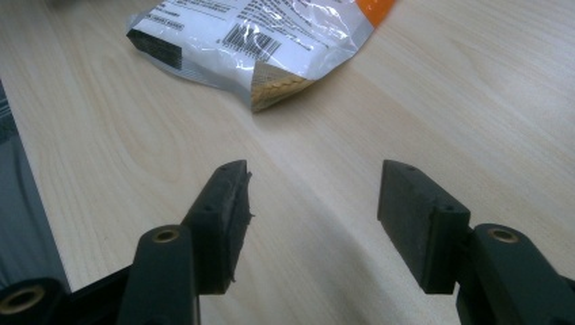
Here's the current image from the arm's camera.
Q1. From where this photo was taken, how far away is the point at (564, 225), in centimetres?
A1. The point at (564, 225) appears at a camera distance of 13.4 centimetres.

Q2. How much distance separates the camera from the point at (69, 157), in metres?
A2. In this image, the depth of the point at (69, 157) is roughly 0.169 metres.

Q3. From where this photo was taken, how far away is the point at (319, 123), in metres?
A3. Looking through the camera, the point at (319, 123) is about 0.172 metres away.

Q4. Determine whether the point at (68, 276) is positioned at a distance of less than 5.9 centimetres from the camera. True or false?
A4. false

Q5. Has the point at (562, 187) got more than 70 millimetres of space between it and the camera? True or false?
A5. true

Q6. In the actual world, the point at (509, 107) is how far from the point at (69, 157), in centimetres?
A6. The direct distance between the point at (509, 107) and the point at (69, 157) works out to 25.6 centimetres.

